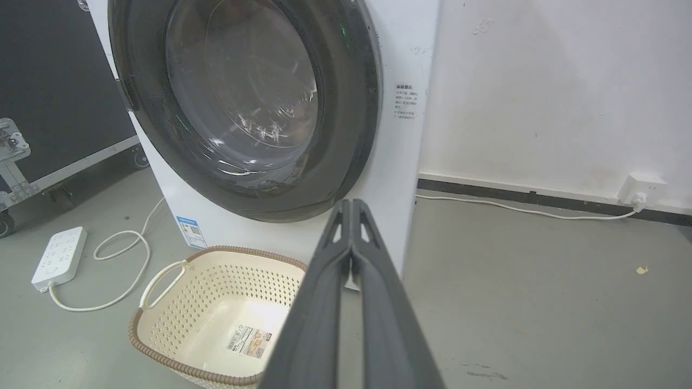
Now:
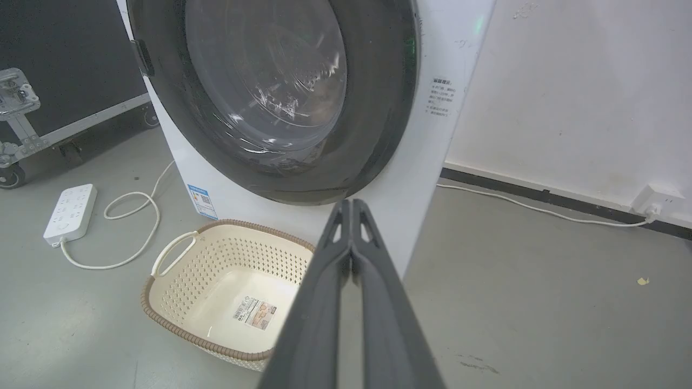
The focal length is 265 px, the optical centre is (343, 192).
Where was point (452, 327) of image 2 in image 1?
[455, 336]
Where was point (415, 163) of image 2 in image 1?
[392, 168]
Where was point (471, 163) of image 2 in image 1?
[456, 173]
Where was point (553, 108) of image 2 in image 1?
[524, 112]
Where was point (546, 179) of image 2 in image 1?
[530, 181]
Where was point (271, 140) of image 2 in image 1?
[252, 161]
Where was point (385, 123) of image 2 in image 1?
[356, 130]
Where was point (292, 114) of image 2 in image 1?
[272, 135]
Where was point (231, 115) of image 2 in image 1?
[212, 140]
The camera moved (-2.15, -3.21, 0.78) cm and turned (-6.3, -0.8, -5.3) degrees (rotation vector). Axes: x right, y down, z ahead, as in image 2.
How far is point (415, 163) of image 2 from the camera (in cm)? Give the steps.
Same point in image 1: (392, 168)
Lens distortion: small
With the camera's turn undone = (392, 168) rotated by (6.3, 0.8, 5.3) degrees = (400, 143)
Shift in y = 143 - 163 = -20 px
Pixels from centre = 143 - 192 = -49 px
Depth = (focal length × move down - pixels from centre × move ahead) / shift = (265 × (-3.21) - (-49) × 0.78) / (-20) = (-850.65 - (-38.22)) / (-20) = -812.43 / (-20) = 40.6 cm
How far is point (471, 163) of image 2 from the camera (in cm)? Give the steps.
Same point in image 1: (456, 173)
Lens distortion: small
With the camera's turn undone = (456, 173) rotated by (6.3, 0.8, 5.3) degrees = (464, 154)
Shift in y = 154 - 163 = -9 px, too small to triangulate
Estimated depth ≈ 94.2 cm
